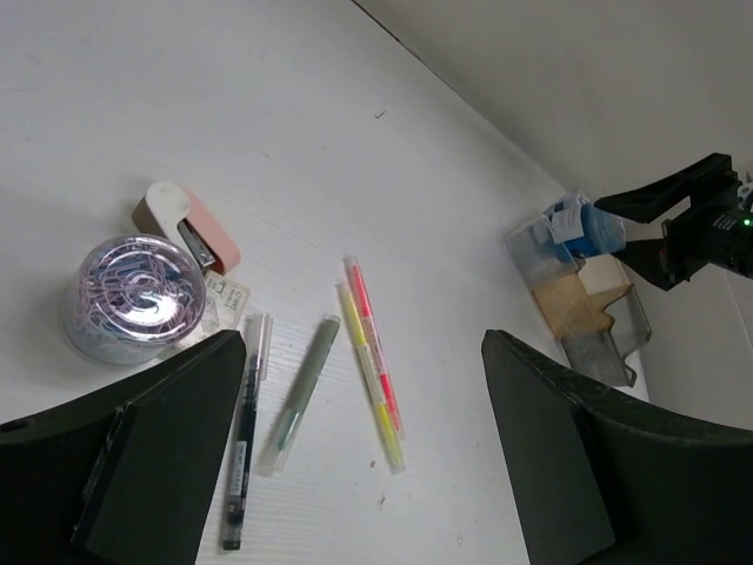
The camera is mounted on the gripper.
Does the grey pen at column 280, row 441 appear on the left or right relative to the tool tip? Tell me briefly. My answer: left.
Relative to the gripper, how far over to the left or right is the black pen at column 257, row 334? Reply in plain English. 7.5 cm left to line up with the black pen at column 257, row 334.
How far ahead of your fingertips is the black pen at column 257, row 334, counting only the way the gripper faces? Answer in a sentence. That'd be 8.6 cm.
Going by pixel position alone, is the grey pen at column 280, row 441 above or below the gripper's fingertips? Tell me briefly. The grey pen at column 280, row 441 appears below the gripper's fingertips in the photo.
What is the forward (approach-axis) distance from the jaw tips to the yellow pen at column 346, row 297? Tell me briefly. About 14.6 cm, forward only.
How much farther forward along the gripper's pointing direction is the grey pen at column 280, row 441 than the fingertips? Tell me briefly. Roughly 2.5 cm ahead of the tips.
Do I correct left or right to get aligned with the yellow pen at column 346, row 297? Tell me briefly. Looks like left.
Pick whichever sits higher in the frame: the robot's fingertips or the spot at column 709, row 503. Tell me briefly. The robot's fingertips are higher in the frame.
